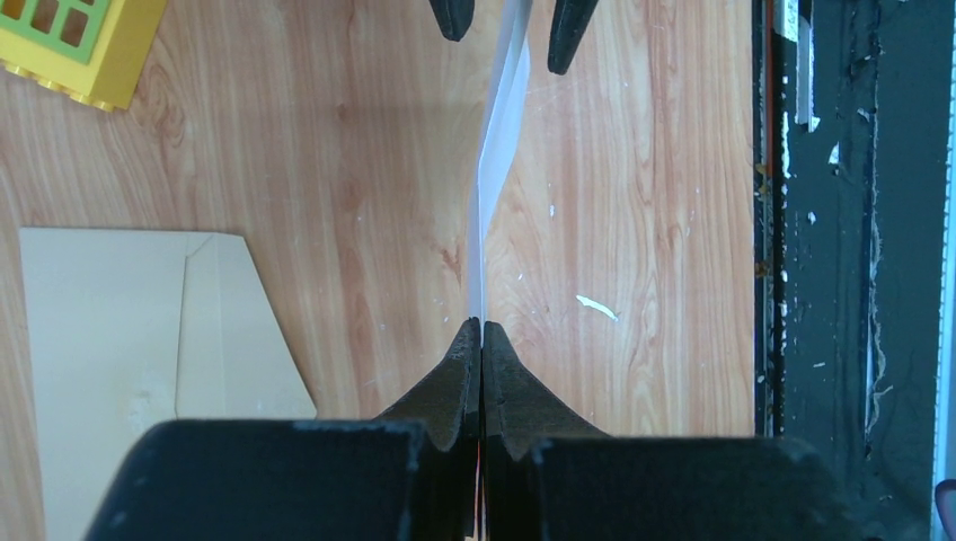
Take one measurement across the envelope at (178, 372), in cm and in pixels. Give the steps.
Real span: about 15.4 cm
Opposite edges: (34, 385), (292, 362)
Span in the image = sqrt((292 - 34)^2 + (385 - 362)^2) = 259 px
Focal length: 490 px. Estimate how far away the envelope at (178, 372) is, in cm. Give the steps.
Depth = focal length * real span / span in the image = 490 * 15.4 / 259 = 29.1 cm
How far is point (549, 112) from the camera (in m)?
0.302
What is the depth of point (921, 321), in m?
0.342
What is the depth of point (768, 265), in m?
0.331
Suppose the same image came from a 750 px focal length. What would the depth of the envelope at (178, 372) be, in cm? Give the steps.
Depth = focal length * real span / span in the image = 750 * 15.4 / 259 = 44.6 cm
